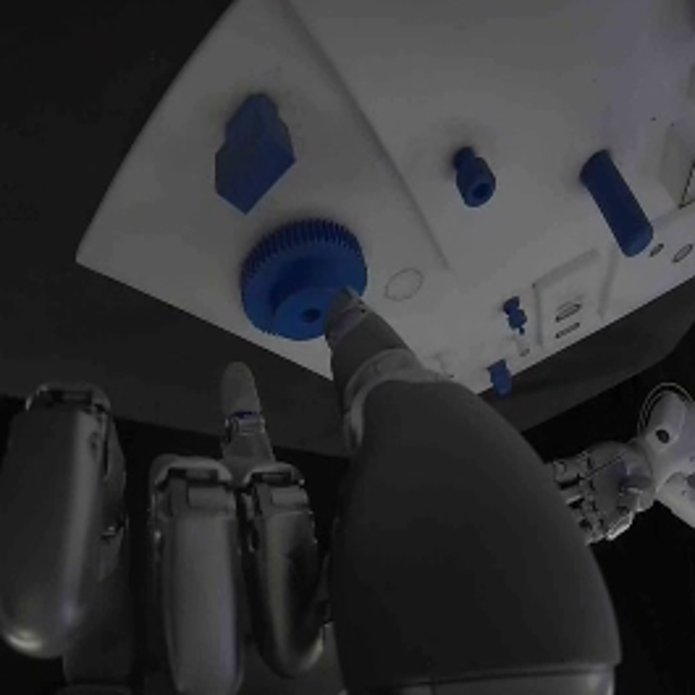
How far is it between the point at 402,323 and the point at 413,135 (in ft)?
0.428

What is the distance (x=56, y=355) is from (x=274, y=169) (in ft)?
0.551

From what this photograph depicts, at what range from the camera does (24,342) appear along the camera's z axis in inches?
5.75

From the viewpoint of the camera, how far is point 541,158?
5.26 inches

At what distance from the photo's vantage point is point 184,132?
10.6 cm

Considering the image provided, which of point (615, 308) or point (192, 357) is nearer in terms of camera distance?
point (192, 357)

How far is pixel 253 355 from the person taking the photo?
0.736 ft

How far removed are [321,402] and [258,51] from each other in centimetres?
24.1

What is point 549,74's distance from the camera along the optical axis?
0.104 metres

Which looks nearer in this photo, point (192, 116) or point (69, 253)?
point (192, 116)

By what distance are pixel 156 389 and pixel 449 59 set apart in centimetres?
22.7

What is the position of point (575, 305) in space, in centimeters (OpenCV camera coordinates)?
(19.0, -3.4, 26.2)

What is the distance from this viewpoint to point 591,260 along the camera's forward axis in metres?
0.220

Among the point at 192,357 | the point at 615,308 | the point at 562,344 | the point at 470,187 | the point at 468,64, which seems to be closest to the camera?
the point at 468,64

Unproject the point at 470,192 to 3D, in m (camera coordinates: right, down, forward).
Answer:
(0.045, -0.046, 0.122)

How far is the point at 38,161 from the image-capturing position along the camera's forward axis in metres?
0.093

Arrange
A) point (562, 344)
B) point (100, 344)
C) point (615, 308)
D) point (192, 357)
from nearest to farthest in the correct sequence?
point (100, 344) < point (192, 357) < point (615, 308) < point (562, 344)

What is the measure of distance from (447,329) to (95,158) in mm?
232

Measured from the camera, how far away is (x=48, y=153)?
0.306 ft

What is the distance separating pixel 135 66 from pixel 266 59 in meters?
0.042

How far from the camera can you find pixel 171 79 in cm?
9.7

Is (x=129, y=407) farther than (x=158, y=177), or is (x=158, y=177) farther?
(x=129, y=407)

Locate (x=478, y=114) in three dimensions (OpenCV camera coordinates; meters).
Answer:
(0.047, -0.068, 0.114)
